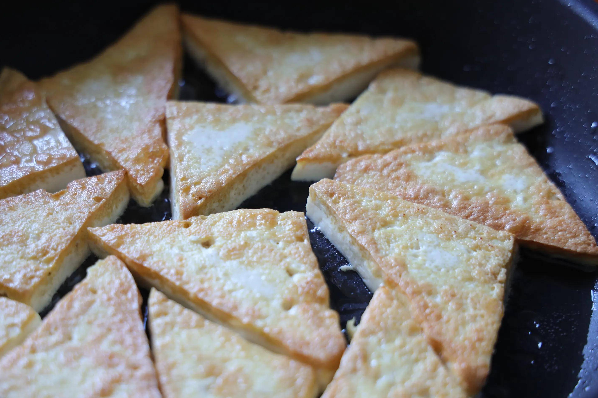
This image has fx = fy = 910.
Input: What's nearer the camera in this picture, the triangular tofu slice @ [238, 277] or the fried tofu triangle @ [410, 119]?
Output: triangular tofu slice
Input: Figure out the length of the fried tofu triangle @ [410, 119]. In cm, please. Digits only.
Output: 8.0
